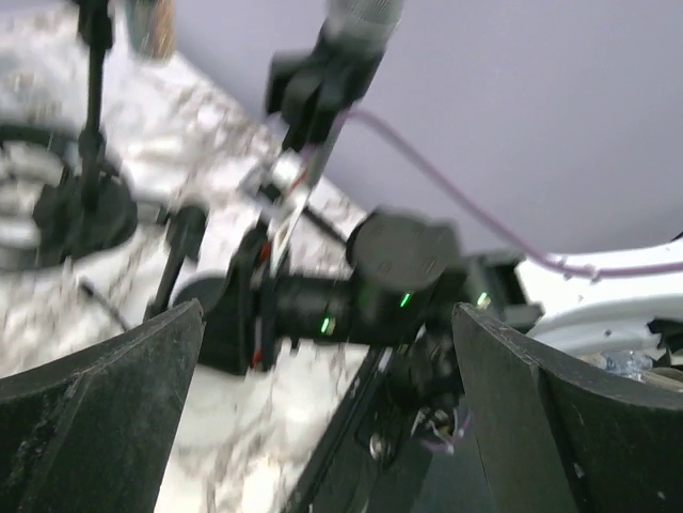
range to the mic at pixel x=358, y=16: 0.257 metres
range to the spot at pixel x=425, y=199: 0.743 metres
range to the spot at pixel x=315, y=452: 0.504 metres
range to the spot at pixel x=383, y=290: 0.247 metres
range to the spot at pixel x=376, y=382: 0.589 metres
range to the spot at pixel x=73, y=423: 0.080 metres
